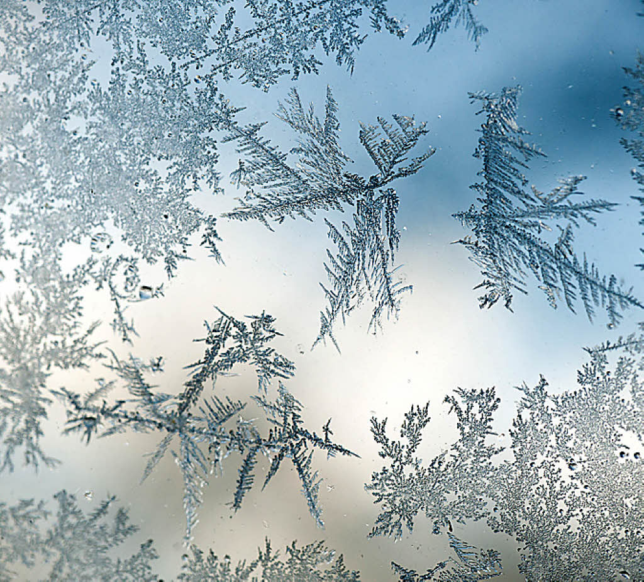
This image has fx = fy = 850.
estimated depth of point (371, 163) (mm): 85
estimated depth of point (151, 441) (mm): 82
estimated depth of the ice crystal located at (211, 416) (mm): 83
